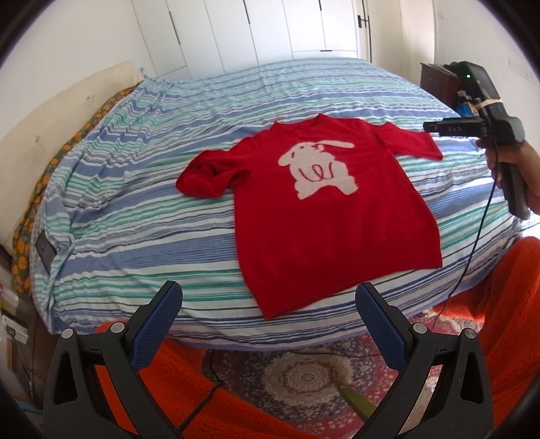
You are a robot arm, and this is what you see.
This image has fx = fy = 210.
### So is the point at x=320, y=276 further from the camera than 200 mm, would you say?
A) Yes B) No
A)

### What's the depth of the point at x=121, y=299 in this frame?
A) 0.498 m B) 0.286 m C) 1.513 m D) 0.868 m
B)

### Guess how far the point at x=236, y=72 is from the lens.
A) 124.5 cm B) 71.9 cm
A)

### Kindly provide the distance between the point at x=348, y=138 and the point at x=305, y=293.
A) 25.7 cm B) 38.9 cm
B)

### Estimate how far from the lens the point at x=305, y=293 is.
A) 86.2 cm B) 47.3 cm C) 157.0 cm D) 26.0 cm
D)

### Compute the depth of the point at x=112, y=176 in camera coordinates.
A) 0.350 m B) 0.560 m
B)

